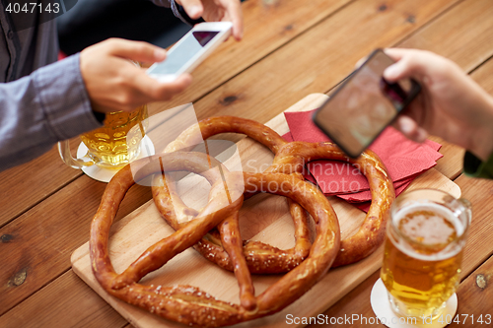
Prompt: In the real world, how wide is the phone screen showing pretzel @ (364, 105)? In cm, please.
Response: About 6.0cm.

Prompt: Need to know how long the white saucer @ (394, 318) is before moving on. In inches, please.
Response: Estimated 3.4in.

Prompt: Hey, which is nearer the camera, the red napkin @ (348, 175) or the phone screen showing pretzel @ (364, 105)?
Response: I'd say the phone screen showing pretzel.

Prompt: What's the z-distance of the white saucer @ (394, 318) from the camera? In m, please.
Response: Looks like 0.770m.

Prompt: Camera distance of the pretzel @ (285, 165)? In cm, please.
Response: Depth: 88.5cm.

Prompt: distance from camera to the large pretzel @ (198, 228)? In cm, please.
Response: The camera is 80.8cm from the large pretzel @ (198, 228).

